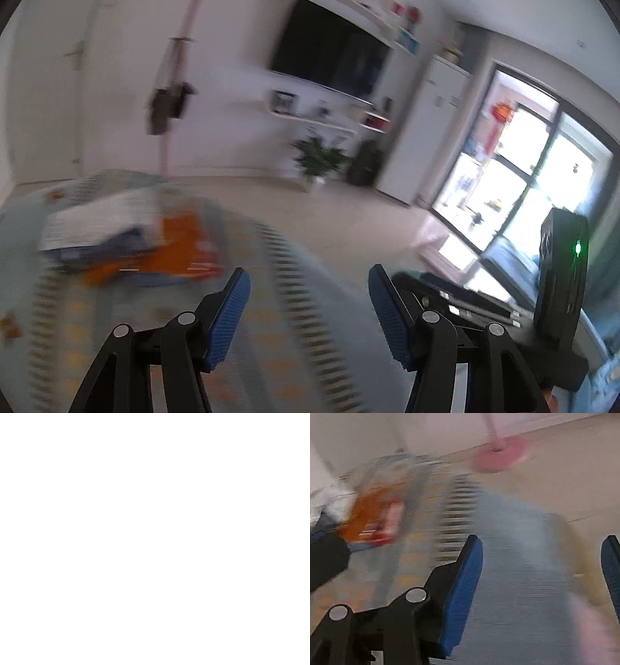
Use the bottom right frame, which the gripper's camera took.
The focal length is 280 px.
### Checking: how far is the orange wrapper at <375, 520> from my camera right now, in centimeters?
32.6 cm

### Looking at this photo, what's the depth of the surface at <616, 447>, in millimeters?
1313 mm

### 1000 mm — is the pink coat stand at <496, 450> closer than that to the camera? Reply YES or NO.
NO

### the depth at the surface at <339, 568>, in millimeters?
153 mm

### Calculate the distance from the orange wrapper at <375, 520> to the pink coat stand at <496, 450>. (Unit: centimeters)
151.4 cm

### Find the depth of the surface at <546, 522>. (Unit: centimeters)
28.9 cm

